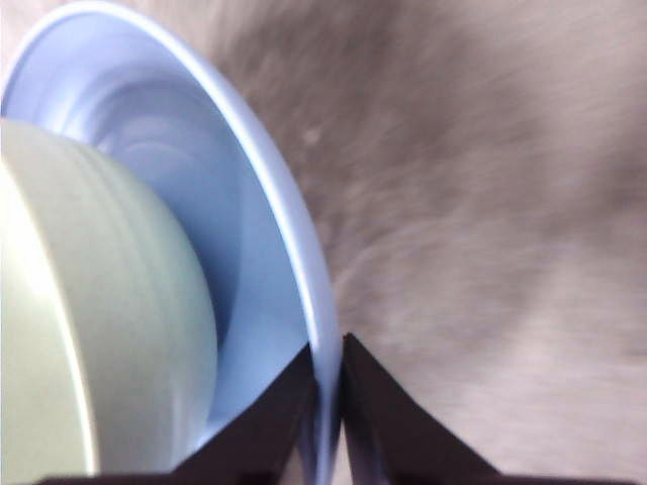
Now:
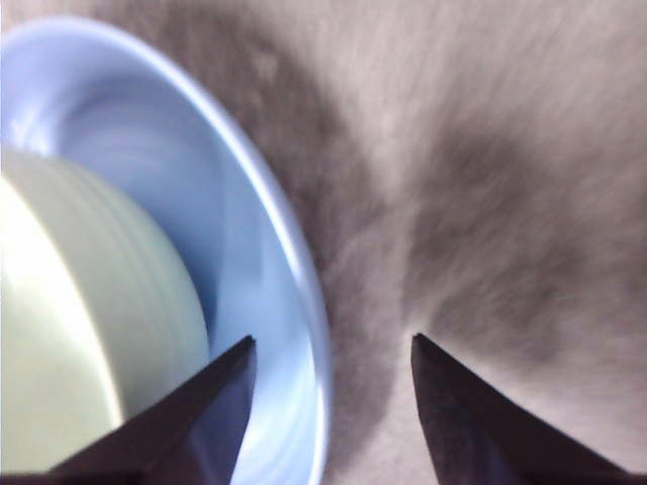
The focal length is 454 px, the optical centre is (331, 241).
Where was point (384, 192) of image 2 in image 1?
[382, 222]
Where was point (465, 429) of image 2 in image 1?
on the gripper
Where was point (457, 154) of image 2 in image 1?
[429, 199]
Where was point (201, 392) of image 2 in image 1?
on the gripper
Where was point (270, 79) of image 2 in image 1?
[312, 145]
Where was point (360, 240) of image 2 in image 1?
[364, 255]
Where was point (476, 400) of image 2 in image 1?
on the gripper
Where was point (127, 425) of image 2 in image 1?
on the gripper
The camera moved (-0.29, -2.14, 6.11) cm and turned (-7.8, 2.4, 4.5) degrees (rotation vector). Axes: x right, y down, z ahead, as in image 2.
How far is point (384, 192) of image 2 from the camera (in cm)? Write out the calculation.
Same point in image 1: (382, 222)
Lens distortion: small
Without the rotation = (382, 222) rotated by (7.8, -2.4, -4.5) degrees = (359, 156)
Shift in y = 156 - 192 = -36 px
Pixels from centre = 156 - 241 = -85 px
Depth = (focal length × move down - pixels from centre × move ahead) / shift = (454 × (-2.14) - (-85) × 6.11) / (-36) = (-971.56 - (-519.35)) / (-36) = -452.21 / (-36) = 12.6 cm
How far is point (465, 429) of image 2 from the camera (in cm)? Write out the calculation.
Same point in image 1: it moves with the camera, so can't triangulate
Estimated depth ≈ 8.4 cm
